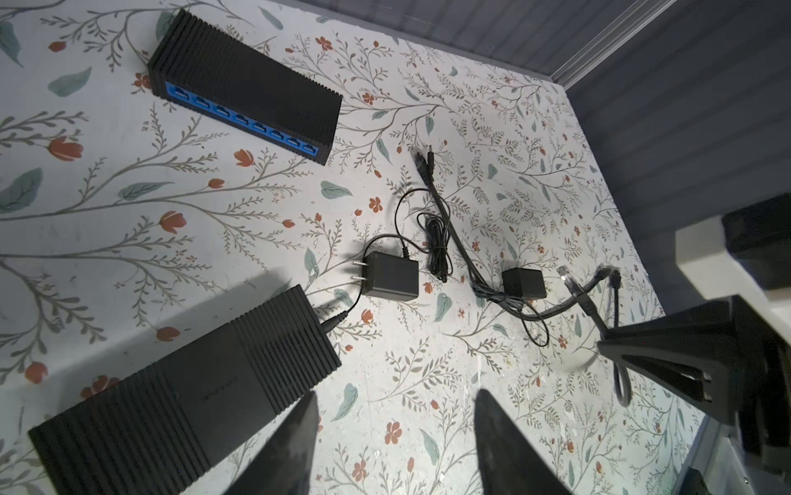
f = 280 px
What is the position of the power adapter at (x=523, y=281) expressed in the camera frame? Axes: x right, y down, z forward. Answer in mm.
156, 39, 341
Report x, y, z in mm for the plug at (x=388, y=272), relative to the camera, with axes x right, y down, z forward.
-7, 21, 251
